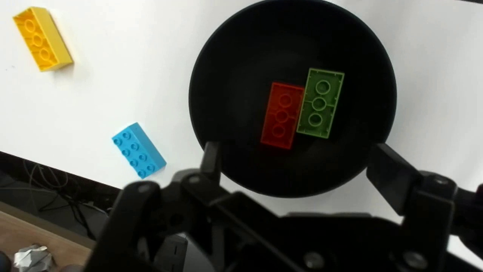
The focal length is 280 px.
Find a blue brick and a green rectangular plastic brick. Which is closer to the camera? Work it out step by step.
Blue brick: pixel (134, 144), depth ≈ 33.2 cm
Green rectangular plastic brick: pixel (324, 80), depth ≈ 25.4 cm
Comparison: 25.4 < 33.2
Closer: green rectangular plastic brick
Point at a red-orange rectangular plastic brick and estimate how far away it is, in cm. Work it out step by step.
Pixel: (285, 98)
Edge pixels: (276, 146), (288, 84)
Size in the image = sqrt((288 - 276)^2 + (146 - 84)^2) = 63 px
True size ≈ 6.4 cm
Distance from the camera = focal length * true size / size in the image = 280 * 6.4 / 63 = 28.4 cm
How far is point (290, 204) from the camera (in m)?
0.336
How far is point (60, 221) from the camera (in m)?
1.479
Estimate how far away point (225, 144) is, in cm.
27.9
